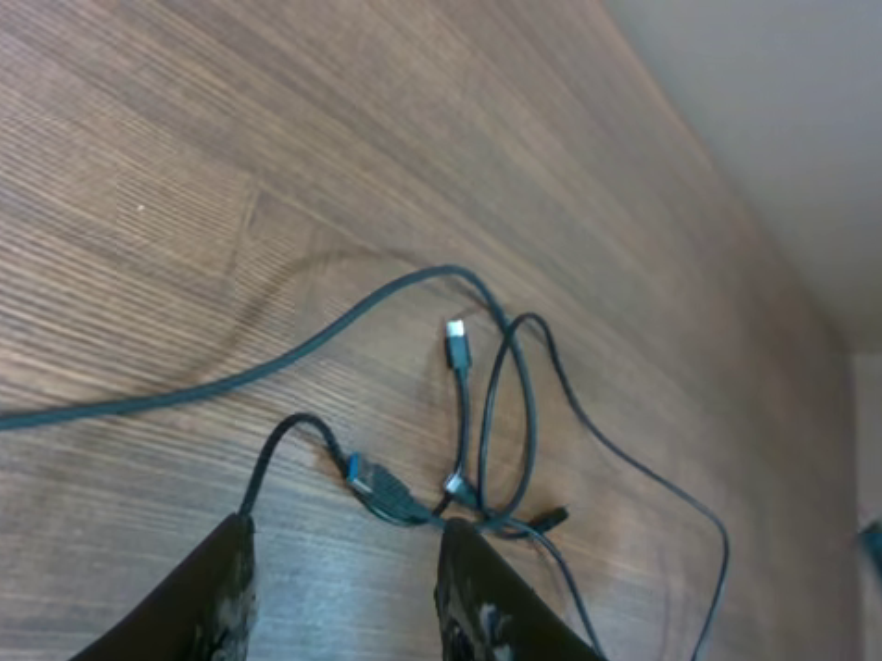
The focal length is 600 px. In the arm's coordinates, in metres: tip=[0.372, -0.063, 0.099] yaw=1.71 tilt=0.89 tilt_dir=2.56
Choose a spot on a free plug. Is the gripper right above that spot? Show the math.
Free plug: at (453, 334)
Going straight down, the gripper lands at: (113, 492)
Offset right in the picture ≈ 0.155 m
Offset up in the picture ≈ 0.066 m
Picture right, in the arm's axes = (cos(yaw), sin(yaw)) = (cos(1.71), sin(1.71)) = (-0.139, 0.990)
Picture up, in the arm's axes = (-sin(yaw), cos(yaw)) = (-0.990, -0.139)
Move = offset right × picture right + offset up × picture up = 0.155 × (-0.139, 0.990) + 0.066 × (-0.990, -0.139) = (-0.087, 0.144) m
Goal = tip + move = (0.372, -0.063) + (-0.087, 0.144) = (0.285, 0.081) m
Length of the move = √((-0.087)² + 0.144²) = 0.168 m
Lined up (within 0.02 m)? 0.168 ≥ 0.02, so no
